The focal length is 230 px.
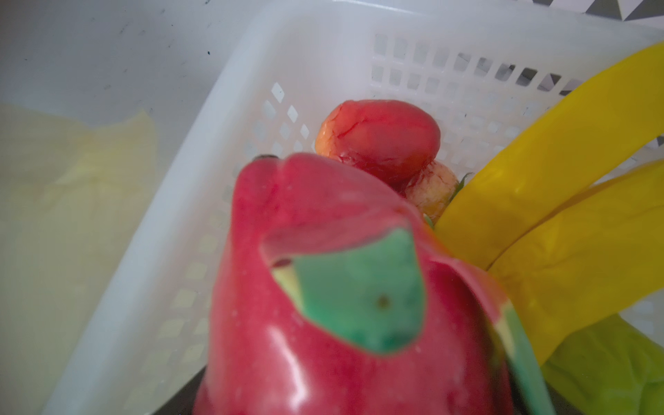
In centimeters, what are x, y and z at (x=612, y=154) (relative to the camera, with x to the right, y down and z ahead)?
(11.3, -2.5, 9.9)

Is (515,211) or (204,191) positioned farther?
(515,211)

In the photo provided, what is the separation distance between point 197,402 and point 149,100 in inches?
11.05

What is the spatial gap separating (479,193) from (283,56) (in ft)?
0.403

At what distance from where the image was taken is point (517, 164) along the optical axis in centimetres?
11.6

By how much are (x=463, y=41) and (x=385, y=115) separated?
4.9cm

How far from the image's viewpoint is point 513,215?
0.386ft

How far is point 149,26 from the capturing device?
0.261 meters

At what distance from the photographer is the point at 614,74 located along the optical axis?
99 millimetres

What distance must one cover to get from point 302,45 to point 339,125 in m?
0.044

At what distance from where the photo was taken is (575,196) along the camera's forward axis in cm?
10.9

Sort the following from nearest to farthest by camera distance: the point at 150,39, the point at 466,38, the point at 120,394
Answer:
the point at 120,394 → the point at 466,38 → the point at 150,39

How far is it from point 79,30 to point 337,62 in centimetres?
34.1

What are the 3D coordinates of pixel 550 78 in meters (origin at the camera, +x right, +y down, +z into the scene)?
(0.106, -0.067, 0.121)

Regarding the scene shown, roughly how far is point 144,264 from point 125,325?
2.0 centimetres

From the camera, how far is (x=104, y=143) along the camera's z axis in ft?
0.728

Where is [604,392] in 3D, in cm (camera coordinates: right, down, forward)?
(11.6, 7.6, 10.4)

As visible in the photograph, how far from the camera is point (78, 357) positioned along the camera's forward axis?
0.257ft

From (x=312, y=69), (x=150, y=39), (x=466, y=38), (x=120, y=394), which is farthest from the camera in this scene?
(x=150, y=39)

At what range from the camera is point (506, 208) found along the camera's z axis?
0.119 m

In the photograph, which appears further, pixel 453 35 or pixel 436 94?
pixel 436 94

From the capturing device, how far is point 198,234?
98 mm

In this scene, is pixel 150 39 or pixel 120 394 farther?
pixel 150 39
